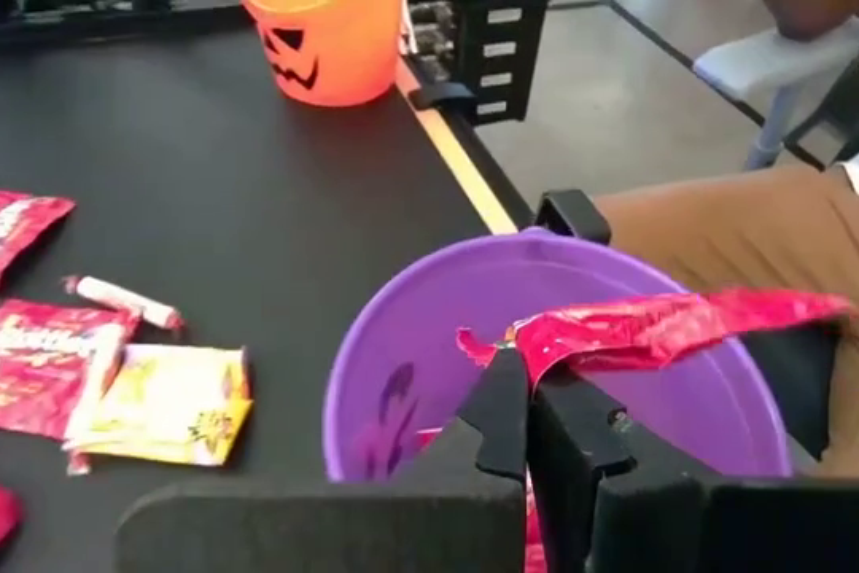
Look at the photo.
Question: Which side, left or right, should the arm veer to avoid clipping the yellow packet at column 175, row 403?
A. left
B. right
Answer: B.

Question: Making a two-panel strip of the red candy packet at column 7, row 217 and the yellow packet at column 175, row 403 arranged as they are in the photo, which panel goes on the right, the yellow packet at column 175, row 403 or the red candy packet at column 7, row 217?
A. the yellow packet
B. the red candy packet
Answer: A.

